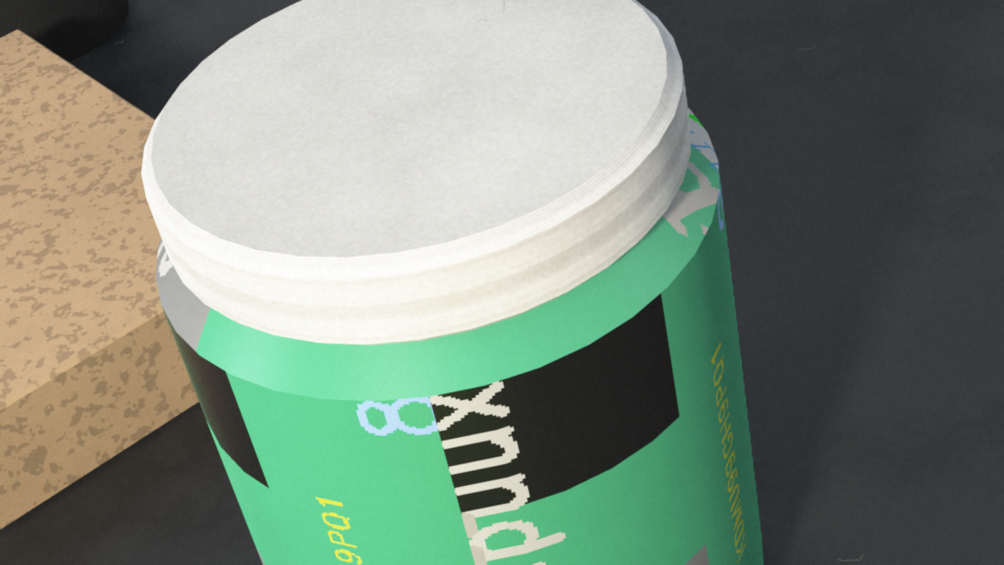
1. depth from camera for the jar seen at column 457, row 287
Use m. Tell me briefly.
Estimated at 0.215 meters.
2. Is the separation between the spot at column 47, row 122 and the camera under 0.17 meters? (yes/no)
no
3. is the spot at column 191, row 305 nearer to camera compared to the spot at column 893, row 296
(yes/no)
yes
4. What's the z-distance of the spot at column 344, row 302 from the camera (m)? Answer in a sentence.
The spot at column 344, row 302 sits about 0.217 meters away.
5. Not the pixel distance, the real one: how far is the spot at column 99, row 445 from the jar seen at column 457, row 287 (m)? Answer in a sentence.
The distance is about 0.163 meters.
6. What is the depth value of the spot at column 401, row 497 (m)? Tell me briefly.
Maybe 0.234 meters.
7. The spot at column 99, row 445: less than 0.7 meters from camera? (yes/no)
yes
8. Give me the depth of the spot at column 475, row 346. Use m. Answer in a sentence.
It's about 0.222 meters away.
